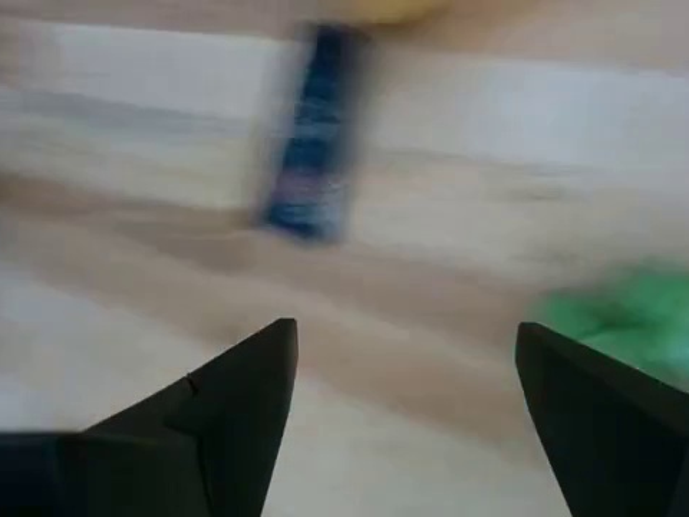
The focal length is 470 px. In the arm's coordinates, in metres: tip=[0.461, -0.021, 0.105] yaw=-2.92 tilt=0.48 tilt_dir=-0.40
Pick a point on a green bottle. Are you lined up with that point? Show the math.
Green bottle: pixel (665, 331)
Spot straight below the gripper: (483, 280)
Gap right in the picture ≈ 0.069 m
Gap up in the picture ≈ -0.012 m
Picture right, in the arm's axes = (cos(yaw), sin(yaw)) = (cos(-2.92), sin(-2.92)) = (-0.976, -0.220)
Picture up, in the arm's axes = (-sin(yaw), cos(yaw)) = (0.220, -0.976)
Move = gap right * picture right + gap up * picture up = 0.069 * (-0.976, -0.220) + (-0.012) * (0.220, -0.976) = (-0.070, -0.003) m
Goal = tip + move = (0.461, -0.021) + (-0.070, -0.003) = (0.391, -0.024) m
Distance to move = sqrt((-0.070)^2 + (-0.003)^2) = 0.070 m
Lined up (within 0.02 m)? 0.070 >= 0.02, so no
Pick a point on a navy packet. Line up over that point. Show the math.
Navy packet: pixel (320, 137)
Spot straight below the gripper: (483, 280)
Gap right in the picture ≈ -0.083 m
Gap up in the picture ≈ 0.071 m
Picture right, in the arm's axes = (cos(yaw), sin(yaw)) = (cos(-2.92), sin(-2.92)) = (-0.976, -0.220)
Picture up, in the arm's axes = (-sin(yaw), cos(yaw)) = (0.220, -0.976)
Move = gap right * picture right + gap up * picture up = -0.083 * (-0.976, -0.220) + 0.071 * (0.220, -0.976) = (0.097, -0.051) m
Goal = tip + move = (0.461, -0.021) + (0.097, -0.051) = (0.558, -0.072) m
Distance to move = sqrt(0.097^2 + (-0.051)^2) = 0.110 m
Already lined up (within 0.02 m)? 0.110 >= 0.02, so no
